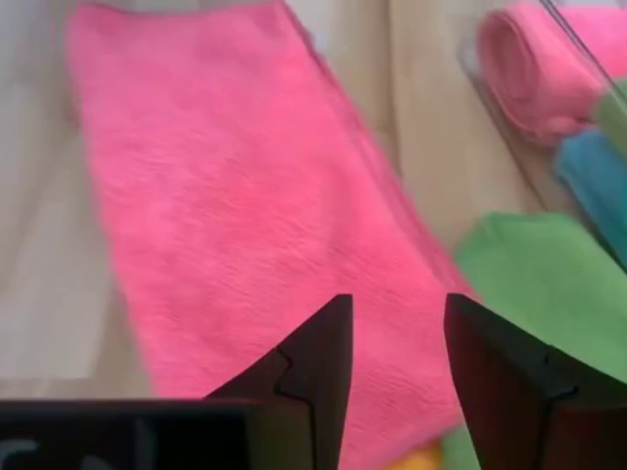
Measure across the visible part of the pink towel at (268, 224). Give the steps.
Physical size ≈ 15.0 cm
Opposite edges: (117, 272), (397, 184)
Size in pixels = sqrt((397 - 117)^2 + (272 - 184)^2) = 294 px
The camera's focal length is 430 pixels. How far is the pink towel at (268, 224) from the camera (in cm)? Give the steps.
Distance from the camera = focal length * physical size / size in pixels = 430 * 15.0 / 294 = 21.9 cm
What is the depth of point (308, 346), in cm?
7.5
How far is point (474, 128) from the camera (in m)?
0.274
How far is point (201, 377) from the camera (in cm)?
18.1
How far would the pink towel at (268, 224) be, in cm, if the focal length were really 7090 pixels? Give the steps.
Distance from the camera = focal length * physical size / size in pixels = 7090 * 15.0 / 294 = 361.7 cm
